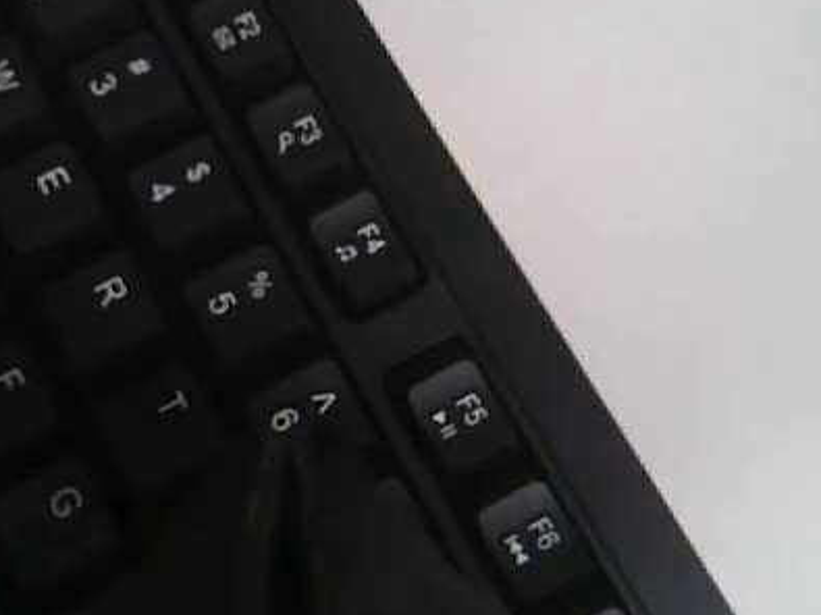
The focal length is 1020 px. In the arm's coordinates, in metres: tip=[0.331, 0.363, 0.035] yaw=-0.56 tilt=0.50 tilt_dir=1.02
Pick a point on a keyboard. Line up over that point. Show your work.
Keyboard: pixel (36, 188)
Going straight down, the gripper lands at: (280, 530)
Offset right in the image: about -0.037 m
Offset up in the image: about 0.048 m
Image right, in the arm's axes = (cos(yaw), sin(yaw)) = (cos(-0.56), sin(-0.56)) = (0.847, -0.531)
Image up, in the arm's axes = (-sin(yaw), cos(yaw)) = (0.531, 0.847)
Move = offset right * image right + offset up * image up = -0.037 * (0.847, -0.531) + 0.048 * (0.531, 0.847) = (-0.006, 0.060) m
Target = tip + move = (0.331, 0.363) + (-0.006, 0.060) = (0.325, 0.423) m
Length of the move = sqrt((-0.006)^2 + 0.060^2) = 0.060 m
Lined up to begin with (within 0.02 m)? 0.060 >= 0.02, so no
